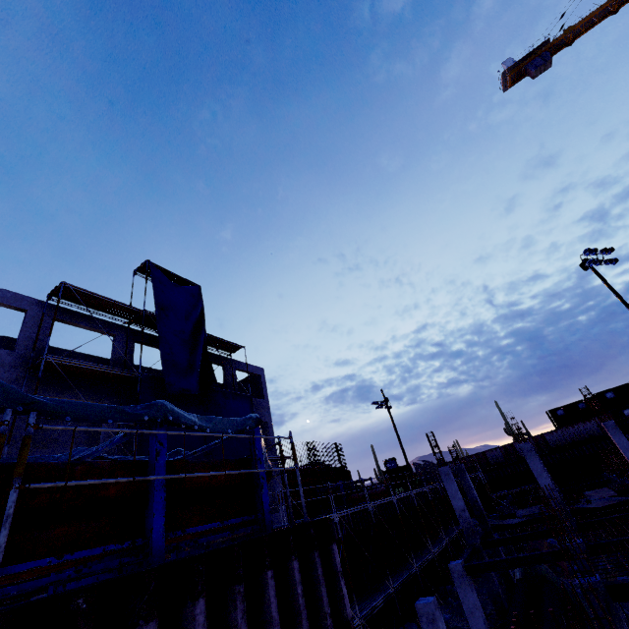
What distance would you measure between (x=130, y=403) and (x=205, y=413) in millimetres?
3916

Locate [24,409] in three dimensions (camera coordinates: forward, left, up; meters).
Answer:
(3.08, 2.85, -0.93)

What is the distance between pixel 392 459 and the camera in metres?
43.5

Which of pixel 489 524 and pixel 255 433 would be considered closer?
pixel 255 433

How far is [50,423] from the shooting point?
54.9 ft

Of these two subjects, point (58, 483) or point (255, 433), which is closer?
point (58, 483)

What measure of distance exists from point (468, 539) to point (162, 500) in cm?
2132

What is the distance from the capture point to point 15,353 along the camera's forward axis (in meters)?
13.6

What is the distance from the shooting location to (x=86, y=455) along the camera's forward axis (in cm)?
495

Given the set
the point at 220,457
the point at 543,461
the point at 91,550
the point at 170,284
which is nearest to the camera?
the point at 91,550

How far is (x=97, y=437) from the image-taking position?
717 inches

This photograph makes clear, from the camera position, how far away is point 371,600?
1557cm

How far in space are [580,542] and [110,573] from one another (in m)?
16.9

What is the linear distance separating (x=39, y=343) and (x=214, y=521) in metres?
15.1

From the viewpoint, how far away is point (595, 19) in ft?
141

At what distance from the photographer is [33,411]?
124 inches

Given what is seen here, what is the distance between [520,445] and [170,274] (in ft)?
81.0

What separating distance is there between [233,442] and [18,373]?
10.7 meters

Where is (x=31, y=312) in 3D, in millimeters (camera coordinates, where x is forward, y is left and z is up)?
(14852, 13343, 116)

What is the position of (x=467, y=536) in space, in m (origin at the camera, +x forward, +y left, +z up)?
(18.55, -9.01, -13.07)

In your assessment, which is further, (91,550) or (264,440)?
(264,440)

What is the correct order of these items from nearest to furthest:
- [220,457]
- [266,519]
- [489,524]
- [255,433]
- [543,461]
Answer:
1. [266,519]
2. [255,433]
3. [220,457]
4. [489,524]
5. [543,461]

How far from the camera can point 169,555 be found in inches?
454
